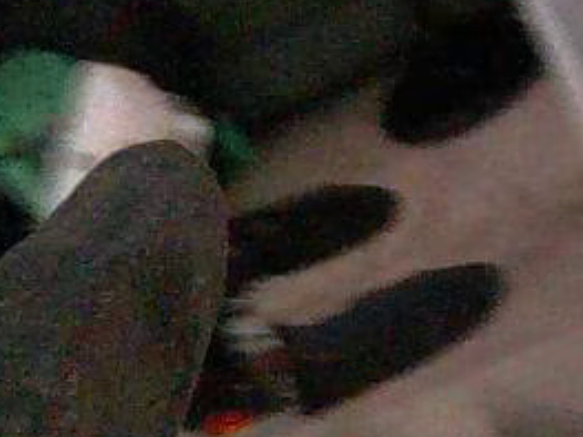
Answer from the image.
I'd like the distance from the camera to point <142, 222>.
Around 86 millimeters
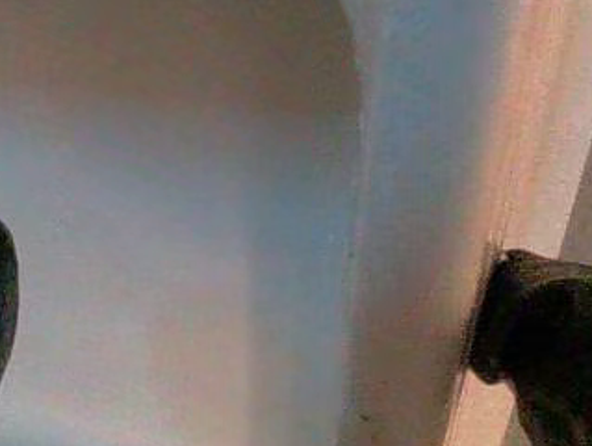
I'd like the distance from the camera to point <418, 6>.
Around 71 millimeters
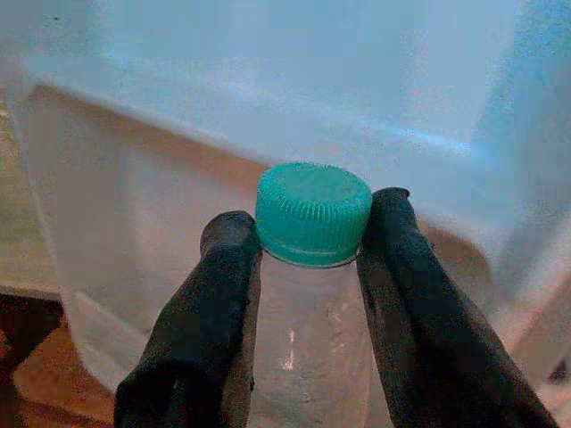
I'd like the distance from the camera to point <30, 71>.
Around 226 millimeters
